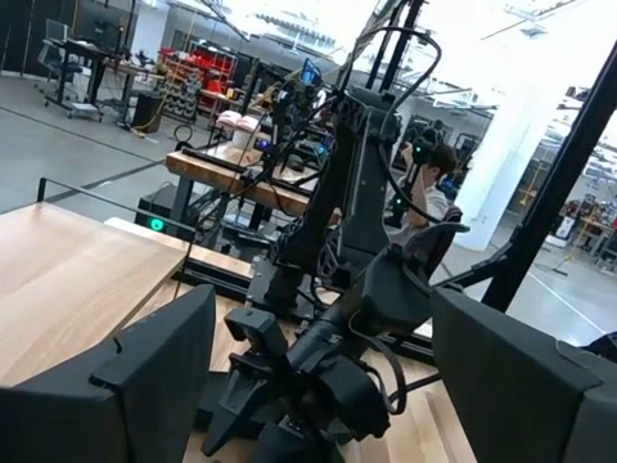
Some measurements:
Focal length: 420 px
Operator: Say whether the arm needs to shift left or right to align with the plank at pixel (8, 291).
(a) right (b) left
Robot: (b) left
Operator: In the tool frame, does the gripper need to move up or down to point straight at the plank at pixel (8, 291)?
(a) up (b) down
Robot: (b) down
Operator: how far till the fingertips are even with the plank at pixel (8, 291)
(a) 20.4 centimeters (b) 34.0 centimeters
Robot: (a) 20.4 centimeters
